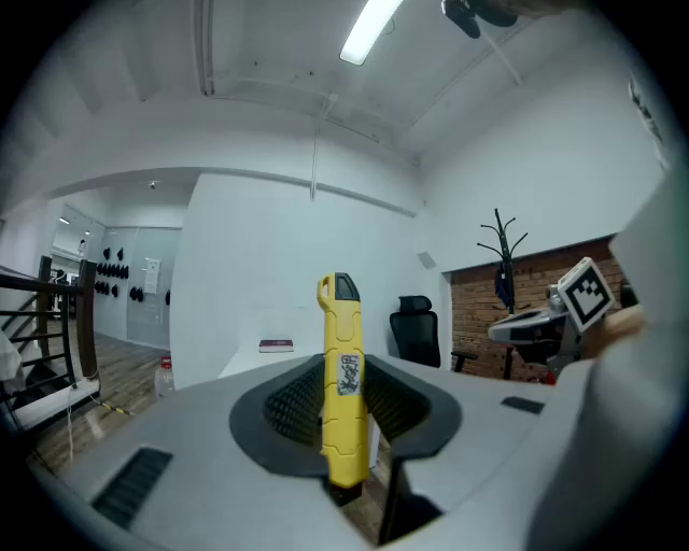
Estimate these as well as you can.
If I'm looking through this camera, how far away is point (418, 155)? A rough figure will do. 203 centimeters
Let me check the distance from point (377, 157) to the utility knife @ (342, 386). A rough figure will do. 232 centimeters
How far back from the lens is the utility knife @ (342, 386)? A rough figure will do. 10 centimeters
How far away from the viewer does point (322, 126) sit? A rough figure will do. 152 centimeters
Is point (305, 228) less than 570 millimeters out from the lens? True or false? false
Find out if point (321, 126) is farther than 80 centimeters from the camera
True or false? true
